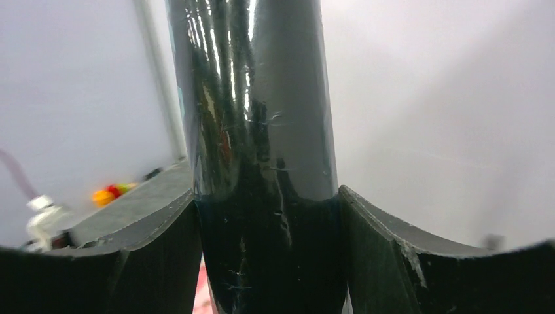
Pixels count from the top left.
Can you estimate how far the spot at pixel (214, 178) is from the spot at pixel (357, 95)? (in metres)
Going straight from the spot at pixel (357, 95) to the spot at pixel (214, 178) covers 0.596 m.
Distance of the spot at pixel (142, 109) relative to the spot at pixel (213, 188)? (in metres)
The spot at pixel (142, 109) lies at a distance from the spot at pixel (213, 188) of about 0.987 m.
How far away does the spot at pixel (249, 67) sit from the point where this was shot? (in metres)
The spot at pixel (249, 67) is at a depth of 0.099 m.
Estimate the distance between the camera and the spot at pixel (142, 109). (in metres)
From the lens, the spot at pixel (142, 109) is about 0.972 m away.
